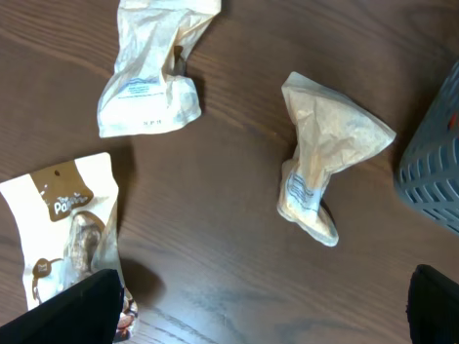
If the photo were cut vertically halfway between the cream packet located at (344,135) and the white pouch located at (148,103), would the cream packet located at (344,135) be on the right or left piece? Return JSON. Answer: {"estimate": "right"}
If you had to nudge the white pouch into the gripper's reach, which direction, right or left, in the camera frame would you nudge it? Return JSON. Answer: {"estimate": "right"}
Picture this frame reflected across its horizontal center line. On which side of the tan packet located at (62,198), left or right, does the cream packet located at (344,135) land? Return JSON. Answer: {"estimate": "right"}
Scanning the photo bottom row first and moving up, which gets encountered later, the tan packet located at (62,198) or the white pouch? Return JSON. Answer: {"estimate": "the white pouch"}
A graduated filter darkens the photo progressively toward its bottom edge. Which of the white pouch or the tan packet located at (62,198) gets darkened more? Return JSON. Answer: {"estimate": "the tan packet"}
